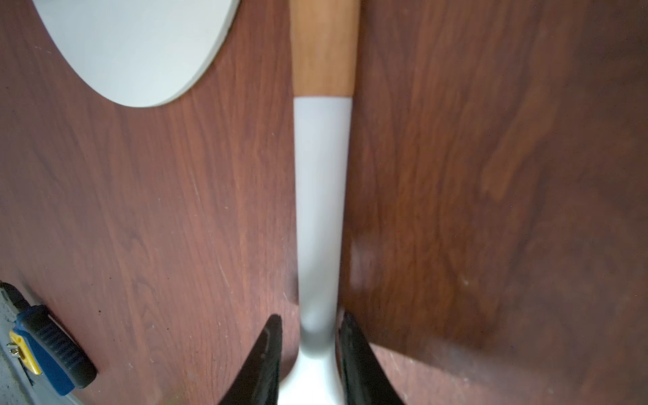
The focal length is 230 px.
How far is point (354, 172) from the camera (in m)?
0.077
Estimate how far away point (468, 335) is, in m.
0.077
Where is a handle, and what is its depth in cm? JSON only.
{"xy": [325, 21], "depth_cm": 5.7}
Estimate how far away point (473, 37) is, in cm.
5.7
